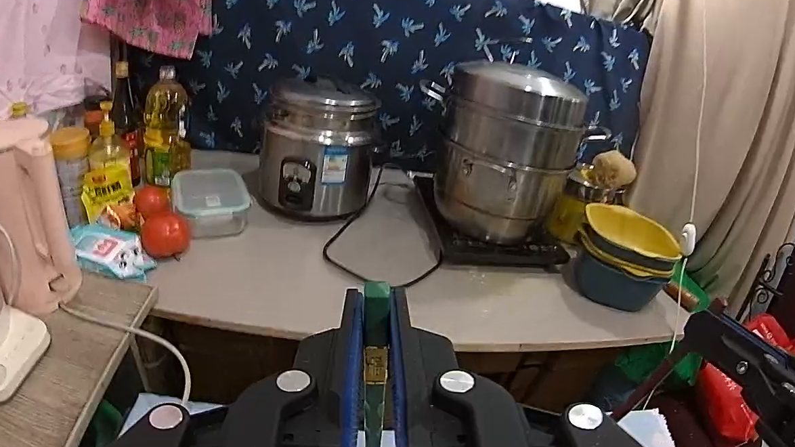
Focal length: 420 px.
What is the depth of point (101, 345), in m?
0.417
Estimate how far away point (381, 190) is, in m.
1.052
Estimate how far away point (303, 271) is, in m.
0.693
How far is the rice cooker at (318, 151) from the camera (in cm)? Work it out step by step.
Actual size ~ 22.4 cm
Opposite edges: (261, 143), (371, 159)
Size in the image = sqrt((371 - 261)**2 + (159 - 143)**2) = 111 px
Depth = focal length * actual size / size in the image = 420 * 22.4 / 111 = 84.8 cm
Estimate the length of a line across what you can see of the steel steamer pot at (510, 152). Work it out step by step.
Actual size ~ 35.9 cm
Opposite edges: (422, 82), (560, 192)
Size in the image = sqrt((560 - 422)**2 + (192 - 82)**2) = 176 px
